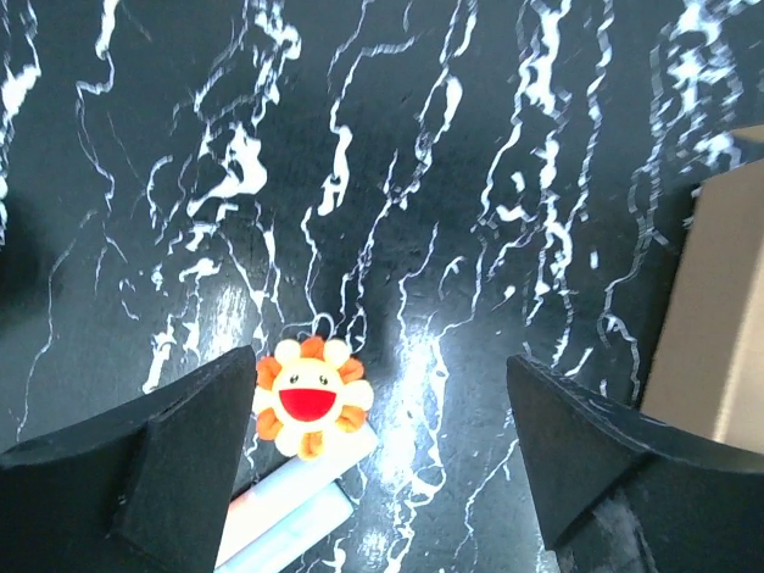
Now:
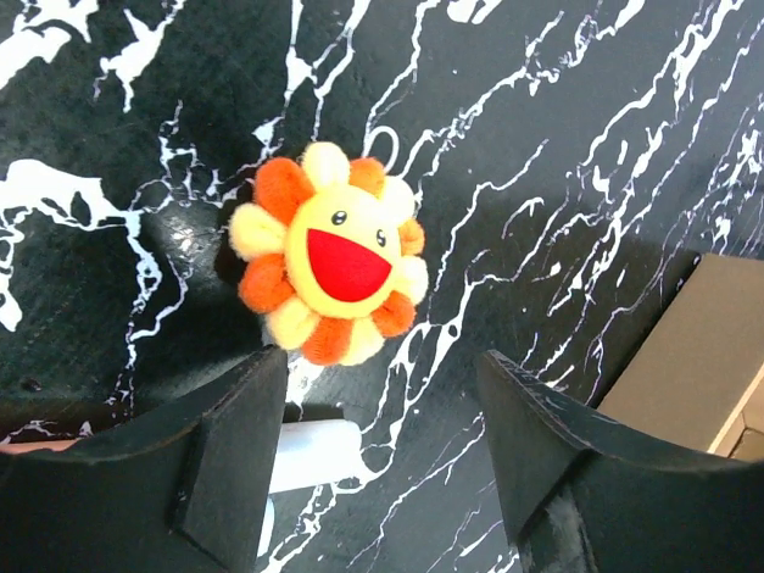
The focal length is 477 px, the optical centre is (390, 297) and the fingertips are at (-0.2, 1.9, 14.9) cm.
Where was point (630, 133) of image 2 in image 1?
[517, 165]
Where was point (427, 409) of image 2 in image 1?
[452, 431]
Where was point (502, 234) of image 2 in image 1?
[440, 297]
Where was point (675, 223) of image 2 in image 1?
[633, 185]
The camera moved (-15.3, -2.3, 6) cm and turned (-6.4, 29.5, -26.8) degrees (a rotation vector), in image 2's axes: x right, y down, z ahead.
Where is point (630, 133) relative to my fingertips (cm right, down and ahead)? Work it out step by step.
Same point in image 1: (517, 165)
Lens distortion: small
With the camera's turn undone = (517, 165) rotated by (6.4, -29.5, 26.8) degrees = (334, 127)
Shift in x = 334 − 630 = -296 px
Pixels from centre = 334 − 390 = -56 px
Depth = (focal length × move right − pixels from centre × move ahead) ÷ shift = (477 × (-15.3) − (-56) × 6) ÷ (-296) = (-7298.1 − (-336)) ÷ (-296) = -6962.1 ÷ (-296) = 23.5 cm
Right of the camera ≈ 12.0 cm
Down from the camera ≈ -8.2 cm
From the fingertips = (right, down, depth) − fingertips = (12.0, -8.2, 23.5) − (-0.2, 1.9, 14.9) = (12.2, -10.1, 8.6) cm
Between the fingers? no
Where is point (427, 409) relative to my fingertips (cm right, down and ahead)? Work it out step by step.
Same point in image 1: (452, 431)
Lens distortion: small
With the camera's turn undone = (452, 431) rotated by (6.4, -29.5, 26.8) degrees = (145, 340)
Shift in x = 145 − 427 = -282 px
Pixels from centre = 145 − 390 = -245 px
Depth = (focal length × move right − pixels from centre × move ahead) ÷ shift = (477 × (-15.3) − (-245) × 6) ÷ (-282) = (-7298.1 − (-1470)) ÷ (-282) = -5828.1 ÷ (-282) = 20.7 cm
Right of the camera = (x − centre x) × depth ÷ focal length = (427 − 390) × 20.7 ÷ 477 = 1.6 cm
Down from the camera = (y − centre y) × depth ÷ focal length = (409 − 297) × 20.7 ÷ 477 = 4.9 cm
From the fingertips = (right, down, depth) − fingertips = (1.6, 4.9, 20.7) − (-0.2, 1.9, 14.9) = (1.8, 3.0, 5.8) cm
Between the fingers? no
